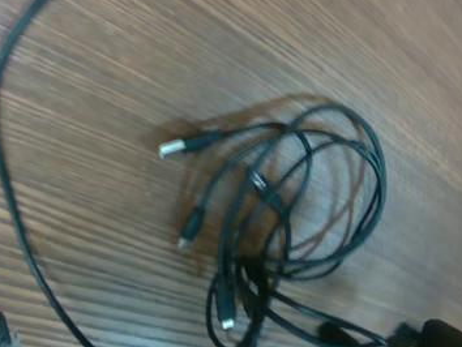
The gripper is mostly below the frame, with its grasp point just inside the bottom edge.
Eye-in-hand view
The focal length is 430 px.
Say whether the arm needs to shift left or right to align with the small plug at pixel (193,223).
left
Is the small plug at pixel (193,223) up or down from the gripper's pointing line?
down
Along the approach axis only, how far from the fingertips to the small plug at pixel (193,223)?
149 mm
